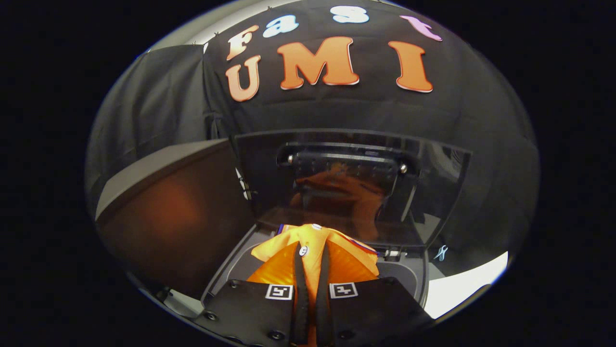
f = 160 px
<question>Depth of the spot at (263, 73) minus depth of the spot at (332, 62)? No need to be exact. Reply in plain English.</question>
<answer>Taking the spot at (332, 62) as the reference, the spot at (263, 73) is farther away by 12 centimeters.</answer>
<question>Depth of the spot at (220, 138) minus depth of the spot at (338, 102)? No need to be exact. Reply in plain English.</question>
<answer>Taking the spot at (338, 102) as the reference, the spot at (220, 138) is farther away by 36 centimeters.</answer>
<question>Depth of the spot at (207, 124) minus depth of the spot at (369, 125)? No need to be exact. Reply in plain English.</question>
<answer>Taking the spot at (369, 125) as the reference, the spot at (207, 124) is farther away by 27 centimeters.</answer>
